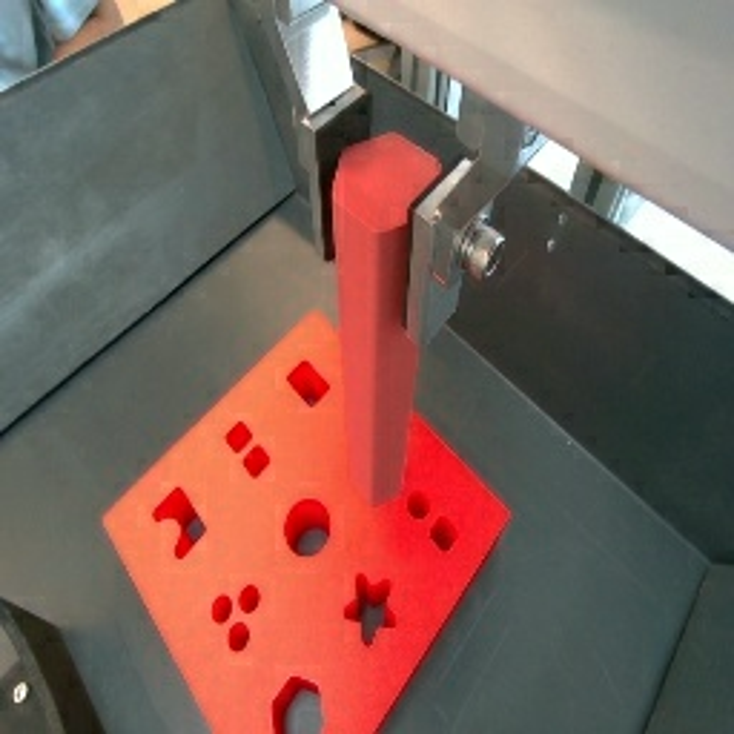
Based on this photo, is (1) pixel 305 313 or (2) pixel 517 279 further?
(1) pixel 305 313

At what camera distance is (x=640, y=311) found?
319mm

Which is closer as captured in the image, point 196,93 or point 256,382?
point 256,382

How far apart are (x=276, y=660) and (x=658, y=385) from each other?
319 millimetres

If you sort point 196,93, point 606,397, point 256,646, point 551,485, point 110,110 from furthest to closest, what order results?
point 196,93
point 110,110
point 551,485
point 606,397
point 256,646

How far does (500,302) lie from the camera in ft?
1.376

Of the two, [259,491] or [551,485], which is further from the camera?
[551,485]

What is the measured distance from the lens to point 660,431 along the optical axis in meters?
0.355

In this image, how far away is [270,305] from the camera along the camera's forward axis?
51.0 centimetres

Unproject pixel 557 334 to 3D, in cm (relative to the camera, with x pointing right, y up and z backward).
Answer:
(17.2, 2.1, -38.6)

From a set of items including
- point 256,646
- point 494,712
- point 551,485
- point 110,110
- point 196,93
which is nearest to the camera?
point 256,646

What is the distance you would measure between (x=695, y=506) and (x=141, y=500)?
0.450 metres

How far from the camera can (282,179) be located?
1.893 feet

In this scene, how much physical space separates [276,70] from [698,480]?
50.8 cm

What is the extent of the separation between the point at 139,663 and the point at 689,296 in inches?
17.60

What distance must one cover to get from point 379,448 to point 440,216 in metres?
0.101

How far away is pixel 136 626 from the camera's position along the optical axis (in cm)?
36.2

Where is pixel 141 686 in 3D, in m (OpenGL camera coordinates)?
(-0.168, -0.186, -0.343)

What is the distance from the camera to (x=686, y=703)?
0.314 m

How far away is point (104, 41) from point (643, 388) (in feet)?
1.862

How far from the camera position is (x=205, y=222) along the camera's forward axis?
531 millimetres

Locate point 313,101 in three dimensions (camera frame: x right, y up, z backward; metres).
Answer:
(-0.013, 0.056, -0.126)

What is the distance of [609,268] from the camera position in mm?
322
